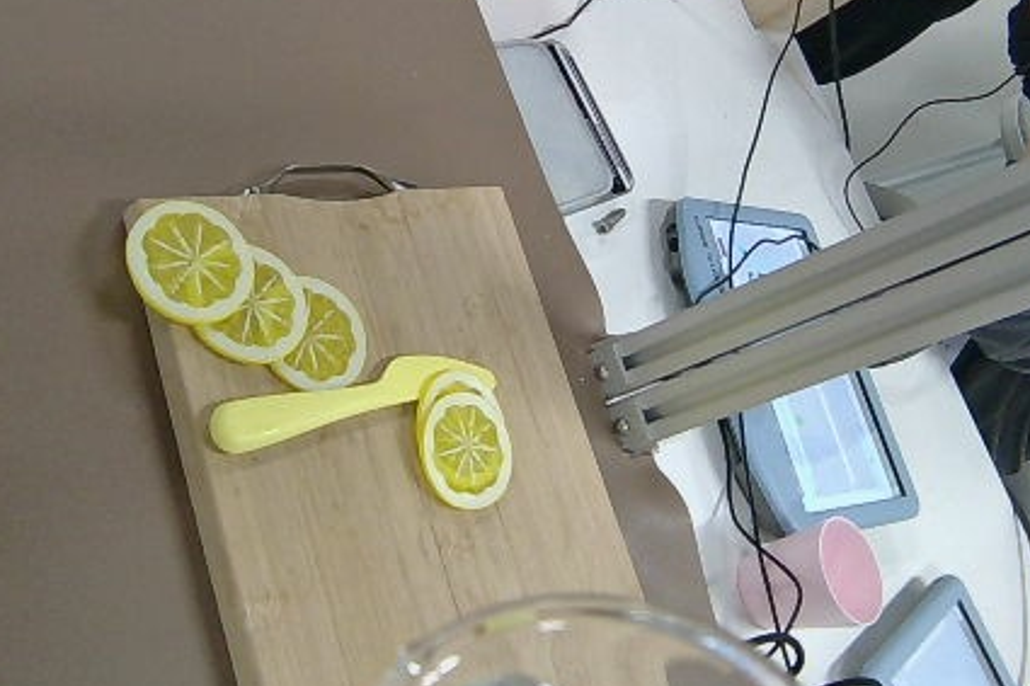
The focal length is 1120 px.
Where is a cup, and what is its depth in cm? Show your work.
Position in the image: (832, 561)
Endpoints: (748, 610), (876, 559)
Apparent size = sqrt((876 - 748)**2 + (610 - 559)**2) = 138 px
Physical size ~ 10.4 cm
Depth = focal length * physical size / apparent size = 1120 * 10.4 / 138 = 84.4 cm
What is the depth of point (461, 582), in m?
0.53
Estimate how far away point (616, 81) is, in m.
1.03
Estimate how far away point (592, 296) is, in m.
0.70
